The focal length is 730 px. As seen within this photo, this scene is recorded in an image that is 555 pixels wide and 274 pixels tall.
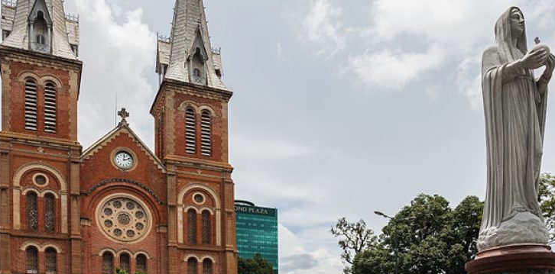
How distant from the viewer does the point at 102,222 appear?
44268 mm

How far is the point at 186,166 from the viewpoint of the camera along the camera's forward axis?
4751 centimetres

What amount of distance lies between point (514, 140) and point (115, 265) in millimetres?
36968

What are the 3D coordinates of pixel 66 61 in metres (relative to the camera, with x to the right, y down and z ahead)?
(-12.75, -4.59, 44.82)

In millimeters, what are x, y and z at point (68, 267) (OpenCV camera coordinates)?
(-11816, 7394, 41803)

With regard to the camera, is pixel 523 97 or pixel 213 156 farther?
pixel 213 156

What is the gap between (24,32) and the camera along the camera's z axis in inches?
1758

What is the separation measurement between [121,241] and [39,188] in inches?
226

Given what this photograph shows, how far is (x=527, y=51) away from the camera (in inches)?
409

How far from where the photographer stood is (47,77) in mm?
44224

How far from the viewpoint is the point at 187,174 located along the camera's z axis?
47443 millimetres

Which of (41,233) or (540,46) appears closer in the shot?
(540,46)

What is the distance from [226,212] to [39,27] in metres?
16.4

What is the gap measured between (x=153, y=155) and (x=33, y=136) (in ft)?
24.5

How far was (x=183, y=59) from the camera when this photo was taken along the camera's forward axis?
50.1m

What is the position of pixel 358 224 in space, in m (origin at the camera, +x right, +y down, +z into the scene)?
(5.58, 6.08, 50.50)

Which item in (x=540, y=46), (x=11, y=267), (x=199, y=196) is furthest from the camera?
(x=199, y=196)

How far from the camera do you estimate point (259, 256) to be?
76.2 m

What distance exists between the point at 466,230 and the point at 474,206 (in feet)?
4.62

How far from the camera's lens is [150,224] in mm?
45626

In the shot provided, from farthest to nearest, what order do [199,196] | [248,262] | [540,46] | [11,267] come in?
1. [248,262]
2. [199,196]
3. [11,267]
4. [540,46]

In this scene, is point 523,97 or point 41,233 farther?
point 41,233

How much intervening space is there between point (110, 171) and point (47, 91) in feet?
20.1
